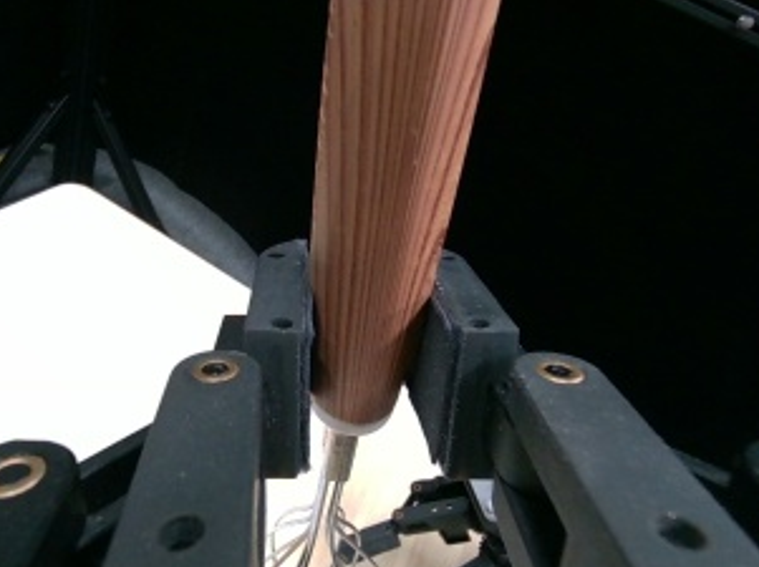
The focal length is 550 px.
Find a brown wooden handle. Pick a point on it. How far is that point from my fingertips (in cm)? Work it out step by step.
Where the fingertips would meet: at (371, 299), depth: about 11.2 cm
Brown wooden handle: at (409, 34), depth: about 6.5 cm
Forward = object depth - fingertip depth = 6.5 - 11.2 = -4.7 cm
Right of the fingertips: about 0.1 cm
Down from the fingertips: about -3.3 cm
Distance = sqrt(forward^2 + right^2 + down^2) = sqrt((-4.7)^2 + 0.1^2 + (-3.3)^2) = 5.7 cm
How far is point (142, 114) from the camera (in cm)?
157.9
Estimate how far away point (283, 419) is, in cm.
8.5
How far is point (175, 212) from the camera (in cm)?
160.9
